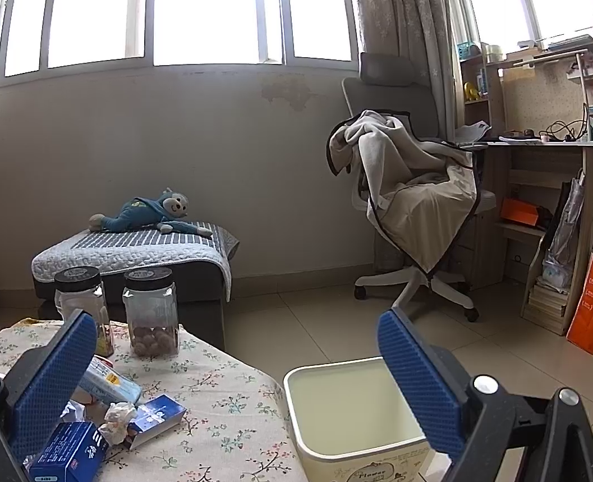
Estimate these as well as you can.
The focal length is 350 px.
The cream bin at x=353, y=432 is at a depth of 2 feet.
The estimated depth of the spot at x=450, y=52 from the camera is 5 feet.
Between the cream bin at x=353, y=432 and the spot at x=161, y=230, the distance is 3 feet.
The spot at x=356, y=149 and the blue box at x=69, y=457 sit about 4 feet from each other.
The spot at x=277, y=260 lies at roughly 5 feet from the camera.
